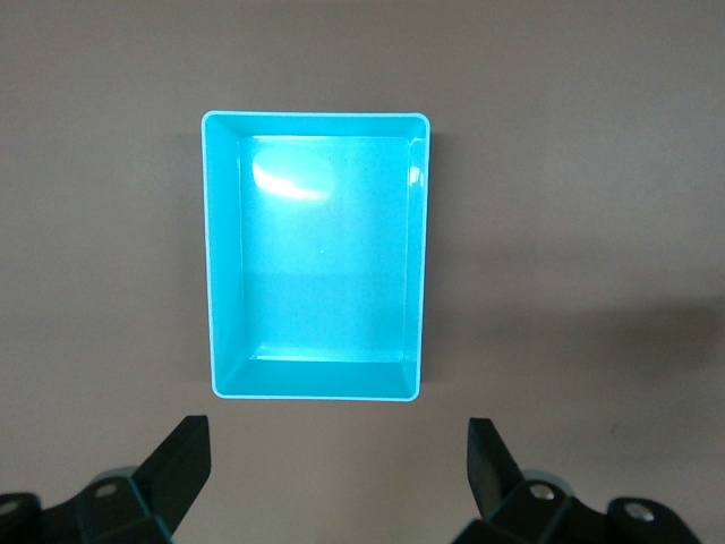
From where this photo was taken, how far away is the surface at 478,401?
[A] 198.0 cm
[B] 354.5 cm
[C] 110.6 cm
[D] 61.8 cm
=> D
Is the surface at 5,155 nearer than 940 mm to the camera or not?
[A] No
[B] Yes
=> B
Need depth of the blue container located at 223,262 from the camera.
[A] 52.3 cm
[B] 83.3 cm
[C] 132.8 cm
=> A
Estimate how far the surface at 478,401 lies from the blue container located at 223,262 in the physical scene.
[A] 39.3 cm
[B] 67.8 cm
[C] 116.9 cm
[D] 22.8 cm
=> A
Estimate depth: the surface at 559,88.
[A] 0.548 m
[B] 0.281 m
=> A
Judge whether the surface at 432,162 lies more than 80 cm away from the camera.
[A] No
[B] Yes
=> A
